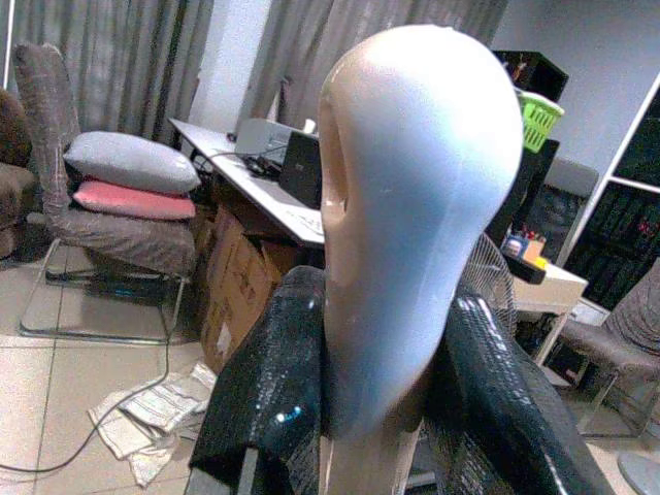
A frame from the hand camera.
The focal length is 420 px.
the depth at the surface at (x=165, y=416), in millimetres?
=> About 1086 millimetres.
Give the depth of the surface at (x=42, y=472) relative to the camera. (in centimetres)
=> About 93.5 centimetres.
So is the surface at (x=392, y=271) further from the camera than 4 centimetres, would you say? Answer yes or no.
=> Yes.
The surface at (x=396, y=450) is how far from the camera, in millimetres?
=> About 79 millimetres.
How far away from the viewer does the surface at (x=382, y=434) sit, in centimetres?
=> About 7.5 centimetres.
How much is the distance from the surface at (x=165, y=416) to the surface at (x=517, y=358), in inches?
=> About 47.3 inches.
